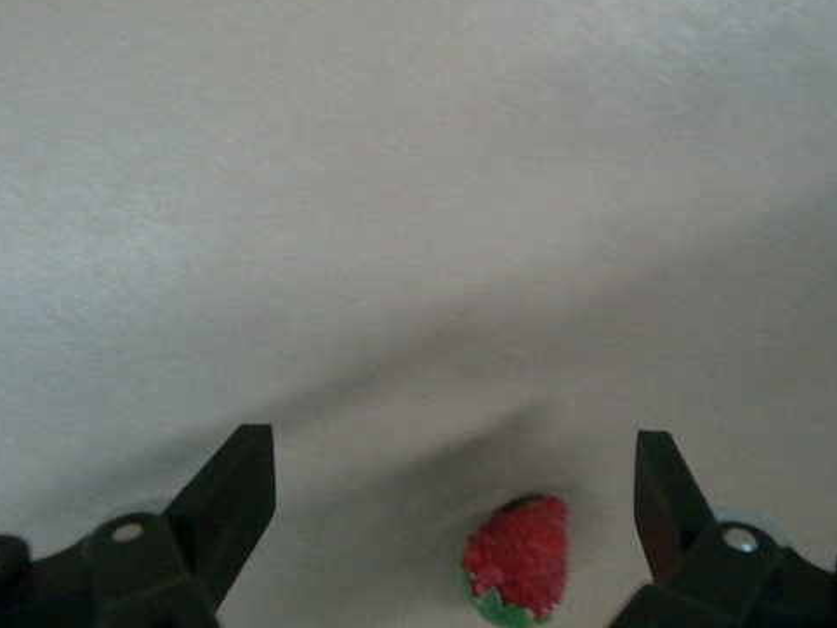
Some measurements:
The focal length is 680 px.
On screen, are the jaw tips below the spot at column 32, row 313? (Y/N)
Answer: Y
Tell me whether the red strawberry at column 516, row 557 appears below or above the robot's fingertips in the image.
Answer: below
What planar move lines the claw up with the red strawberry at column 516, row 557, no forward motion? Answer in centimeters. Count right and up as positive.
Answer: [1.6, -3.4]
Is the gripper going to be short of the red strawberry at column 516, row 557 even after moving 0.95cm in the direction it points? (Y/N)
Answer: Y
